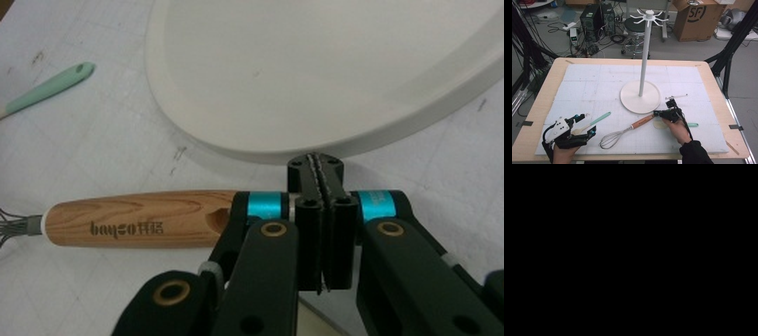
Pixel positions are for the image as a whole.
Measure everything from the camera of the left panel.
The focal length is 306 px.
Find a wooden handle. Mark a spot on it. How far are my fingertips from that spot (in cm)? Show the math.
Where the fingertips would meet: pixel (305, 186), depth ≈ 11.2 cm
Wooden handle: pixel (138, 217), depth ≈ 12.4 cm
Forward = object depth − fingertip depth = 12.4 − 11.2 = 1.2 cm
Right of the fingertips ≈ -6.7 cm
Down from the fingertips ≈ 1.3 cm
Distance = √(forward² + right² + down²) = √(1.2² + (-6.7)² + 1.3²) = 6.9 cm
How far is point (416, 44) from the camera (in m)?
0.100
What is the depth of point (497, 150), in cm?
9.0
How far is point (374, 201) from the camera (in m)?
0.075
